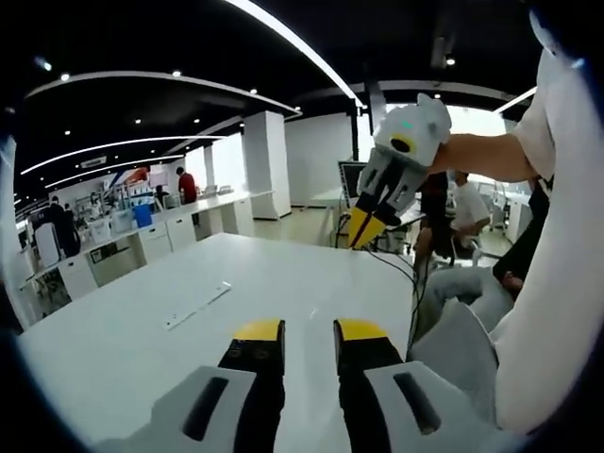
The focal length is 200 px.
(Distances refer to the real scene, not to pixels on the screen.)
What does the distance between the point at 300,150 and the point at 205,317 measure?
4.940 m

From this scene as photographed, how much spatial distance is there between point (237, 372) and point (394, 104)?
15.060 feet

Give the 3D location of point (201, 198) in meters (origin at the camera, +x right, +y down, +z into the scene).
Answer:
(-2.448, -0.657, 4.145)

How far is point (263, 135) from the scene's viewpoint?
397.8 cm

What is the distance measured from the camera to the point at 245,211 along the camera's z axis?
3.234 metres

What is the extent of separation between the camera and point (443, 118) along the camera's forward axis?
0.151m

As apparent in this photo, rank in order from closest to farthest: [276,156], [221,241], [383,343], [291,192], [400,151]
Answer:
[383,343] < [400,151] < [221,241] < [276,156] < [291,192]

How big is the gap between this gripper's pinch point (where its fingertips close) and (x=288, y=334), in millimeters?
376

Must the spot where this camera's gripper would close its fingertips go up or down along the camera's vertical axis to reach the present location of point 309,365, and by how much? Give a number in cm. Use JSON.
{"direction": "down", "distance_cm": 23.5}

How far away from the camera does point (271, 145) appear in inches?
160.47

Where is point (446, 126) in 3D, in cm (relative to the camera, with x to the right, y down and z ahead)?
(14.9, -10.7, 15.4)

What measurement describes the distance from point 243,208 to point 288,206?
1.693 meters

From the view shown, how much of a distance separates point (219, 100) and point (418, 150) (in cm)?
427.6

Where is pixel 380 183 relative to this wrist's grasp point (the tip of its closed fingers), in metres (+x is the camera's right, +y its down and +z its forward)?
(0.096, -0.105, 0.113)

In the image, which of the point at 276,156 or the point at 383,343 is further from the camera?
the point at 276,156

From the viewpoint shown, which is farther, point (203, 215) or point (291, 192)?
point (291, 192)

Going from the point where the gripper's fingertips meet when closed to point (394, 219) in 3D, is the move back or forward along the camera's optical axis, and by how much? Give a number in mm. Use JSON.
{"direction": "forward", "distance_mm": 103}

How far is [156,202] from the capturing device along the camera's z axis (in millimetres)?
3385

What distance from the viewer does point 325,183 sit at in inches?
190.95

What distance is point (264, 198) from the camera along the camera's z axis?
14.095 ft

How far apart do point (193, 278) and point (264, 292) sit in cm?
33.1

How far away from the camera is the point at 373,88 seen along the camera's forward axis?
650 millimetres

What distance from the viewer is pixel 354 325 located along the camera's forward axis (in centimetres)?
9.8

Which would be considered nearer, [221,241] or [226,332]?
[226,332]

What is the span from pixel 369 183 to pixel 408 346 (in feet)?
1.224

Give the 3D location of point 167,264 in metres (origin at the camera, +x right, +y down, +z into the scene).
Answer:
(-0.708, 0.191, 0.821)

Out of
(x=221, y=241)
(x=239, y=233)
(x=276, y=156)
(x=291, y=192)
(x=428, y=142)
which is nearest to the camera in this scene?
(x=428, y=142)
